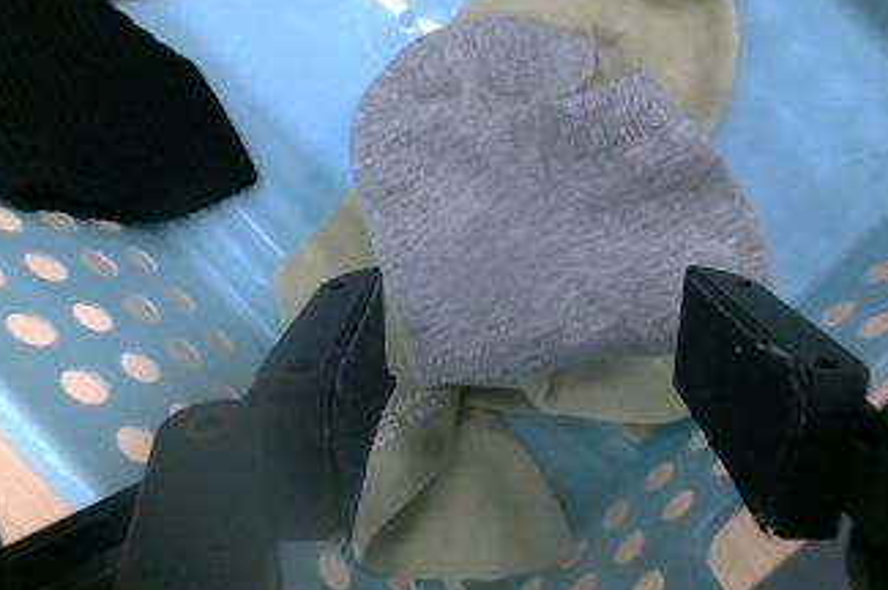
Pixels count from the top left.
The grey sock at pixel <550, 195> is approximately 8.1 centimeters in width.
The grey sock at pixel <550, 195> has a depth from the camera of 13.9 centimeters.
